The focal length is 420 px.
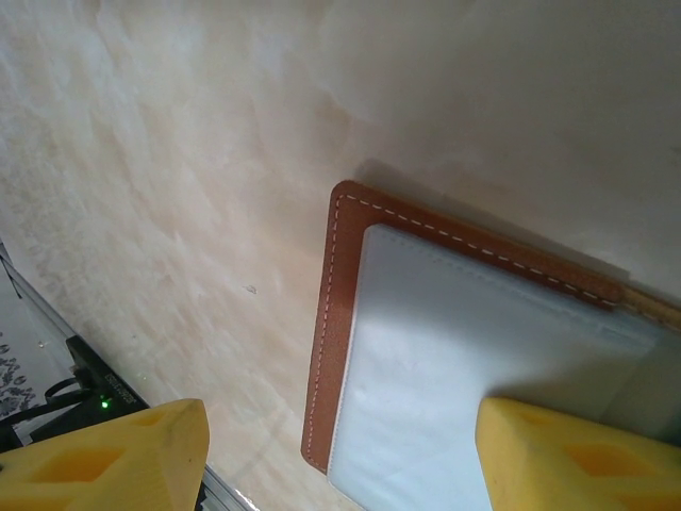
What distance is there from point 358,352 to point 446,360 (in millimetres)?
25

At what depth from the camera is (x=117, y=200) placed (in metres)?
0.19

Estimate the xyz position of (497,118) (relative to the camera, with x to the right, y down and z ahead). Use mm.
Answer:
(26, -24, 70)

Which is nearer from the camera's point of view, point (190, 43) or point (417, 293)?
point (417, 293)

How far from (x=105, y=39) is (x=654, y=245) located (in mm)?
169

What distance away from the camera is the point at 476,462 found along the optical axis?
0.321ft

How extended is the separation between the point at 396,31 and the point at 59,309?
0.45m

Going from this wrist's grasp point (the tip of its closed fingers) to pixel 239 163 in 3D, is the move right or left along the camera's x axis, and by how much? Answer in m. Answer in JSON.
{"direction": "left", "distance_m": 0.030}

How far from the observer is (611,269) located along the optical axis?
0.07 meters

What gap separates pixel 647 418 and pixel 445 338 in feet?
0.12

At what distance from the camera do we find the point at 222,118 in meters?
0.12

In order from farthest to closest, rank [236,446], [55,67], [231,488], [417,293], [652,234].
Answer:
[231,488], [236,446], [55,67], [417,293], [652,234]

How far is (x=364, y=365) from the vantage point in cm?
10.8

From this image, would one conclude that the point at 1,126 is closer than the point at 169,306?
No

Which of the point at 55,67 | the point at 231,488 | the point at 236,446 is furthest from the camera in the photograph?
the point at 231,488

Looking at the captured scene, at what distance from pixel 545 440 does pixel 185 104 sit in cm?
12.7

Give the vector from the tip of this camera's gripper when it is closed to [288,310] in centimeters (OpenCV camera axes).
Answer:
(-1.7, -1.9, 4.3)

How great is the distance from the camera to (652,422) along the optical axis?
0.07m

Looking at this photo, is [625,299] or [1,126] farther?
[1,126]

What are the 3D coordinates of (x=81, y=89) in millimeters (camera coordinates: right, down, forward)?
(-108, -71, 172)

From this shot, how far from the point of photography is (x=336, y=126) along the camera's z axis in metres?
0.09

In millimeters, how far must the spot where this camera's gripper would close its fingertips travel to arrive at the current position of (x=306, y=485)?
113

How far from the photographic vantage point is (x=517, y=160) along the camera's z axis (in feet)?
0.23

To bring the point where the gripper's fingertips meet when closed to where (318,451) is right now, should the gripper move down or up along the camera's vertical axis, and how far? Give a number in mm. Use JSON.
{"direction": "down", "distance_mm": 31}

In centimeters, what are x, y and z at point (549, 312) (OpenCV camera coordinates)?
(3.7, 0.9, 7.3)

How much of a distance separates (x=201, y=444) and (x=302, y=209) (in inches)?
2.40

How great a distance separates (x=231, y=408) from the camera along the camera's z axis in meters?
0.21
